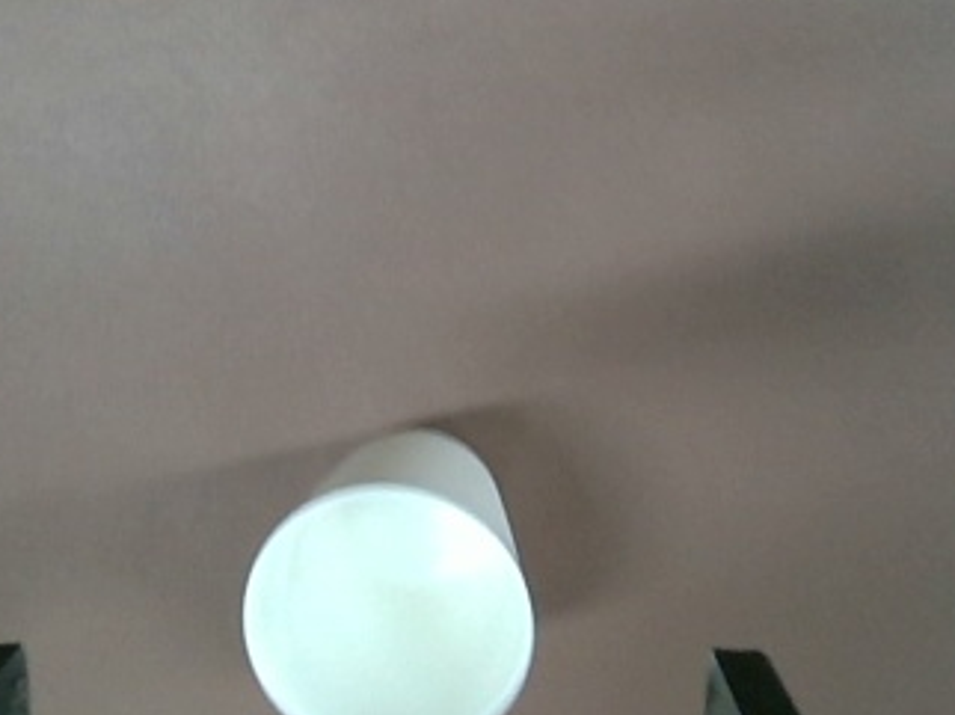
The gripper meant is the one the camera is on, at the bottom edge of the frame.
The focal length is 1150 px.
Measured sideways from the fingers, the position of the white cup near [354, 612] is 1.2 centimeters to the left.
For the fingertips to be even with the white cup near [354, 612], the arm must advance 13.8 centimeters.
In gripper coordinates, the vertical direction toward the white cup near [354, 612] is down.
